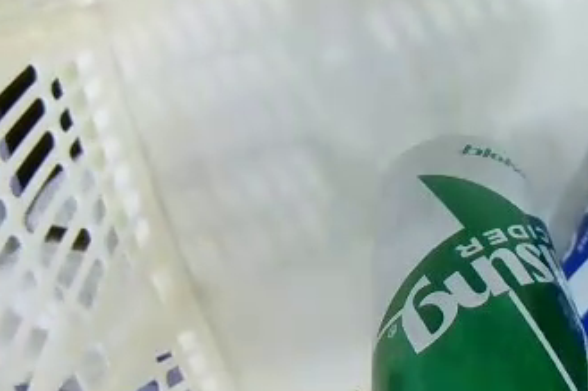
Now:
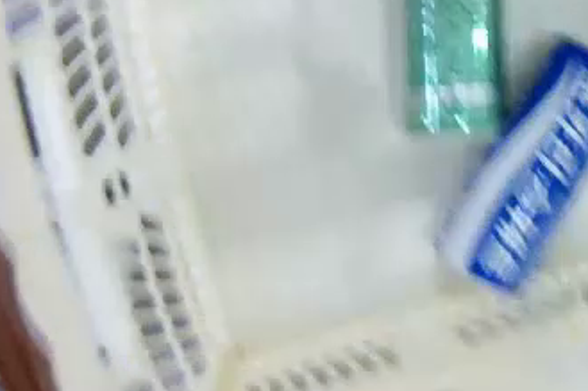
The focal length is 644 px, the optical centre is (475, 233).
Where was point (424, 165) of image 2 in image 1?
hidden
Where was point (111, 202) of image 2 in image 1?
out of view
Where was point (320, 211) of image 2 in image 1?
[354, 330]
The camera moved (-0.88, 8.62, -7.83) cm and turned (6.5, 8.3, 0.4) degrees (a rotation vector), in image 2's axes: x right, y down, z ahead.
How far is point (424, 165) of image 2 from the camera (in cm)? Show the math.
Same point in image 1: hidden, so can't triangulate
Depth by eye ≈ 34.6 cm
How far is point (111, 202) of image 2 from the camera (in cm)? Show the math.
Same point in image 1: out of view, so can't triangulate
Depth by eye ≈ 22.1 cm
